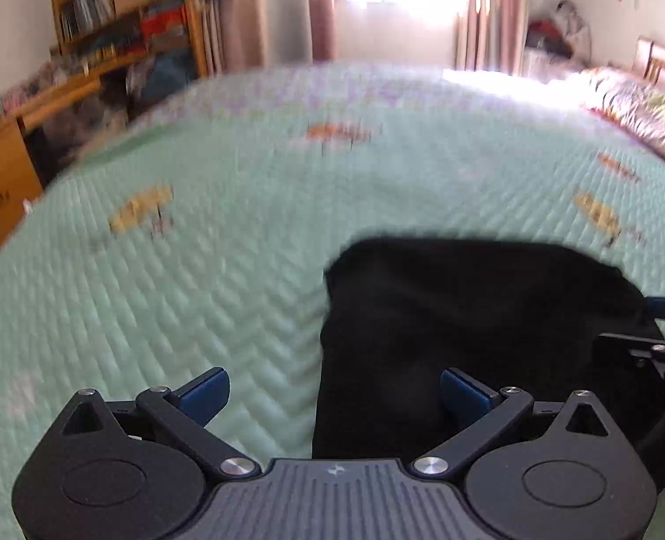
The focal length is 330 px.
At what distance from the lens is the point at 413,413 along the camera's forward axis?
13.4cm

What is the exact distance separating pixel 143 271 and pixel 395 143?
38.1 cm

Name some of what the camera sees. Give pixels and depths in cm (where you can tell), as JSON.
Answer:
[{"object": "green quilted bedspread", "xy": [198, 274], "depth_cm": 26.6}, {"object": "patterned duvet", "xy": [640, 116]}, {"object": "black garment", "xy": [477, 322], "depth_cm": 16.5}]

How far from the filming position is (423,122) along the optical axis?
0.552 metres

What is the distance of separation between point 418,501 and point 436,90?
953 mm

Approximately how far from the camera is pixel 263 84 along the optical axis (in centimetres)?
89.3

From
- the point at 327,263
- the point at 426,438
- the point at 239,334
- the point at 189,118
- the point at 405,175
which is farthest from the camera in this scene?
the point at 189,118

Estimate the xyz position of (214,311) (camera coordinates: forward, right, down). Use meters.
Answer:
(0.236, -0.089, 0.030)

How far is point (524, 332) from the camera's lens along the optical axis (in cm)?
16.1

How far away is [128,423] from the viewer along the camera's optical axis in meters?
0.078

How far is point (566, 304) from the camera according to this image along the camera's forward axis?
6.63 inches

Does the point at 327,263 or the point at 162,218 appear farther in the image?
the point at 162,218

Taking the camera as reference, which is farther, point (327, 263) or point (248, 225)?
point (248, 225)

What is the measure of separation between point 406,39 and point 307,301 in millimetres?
2229

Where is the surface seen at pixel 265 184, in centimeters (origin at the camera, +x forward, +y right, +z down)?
(37.7, -7.8, -10.2)

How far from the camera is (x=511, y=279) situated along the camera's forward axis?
0.178 metres

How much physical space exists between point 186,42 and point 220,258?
188.8 centimetres

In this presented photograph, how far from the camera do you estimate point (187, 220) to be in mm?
330
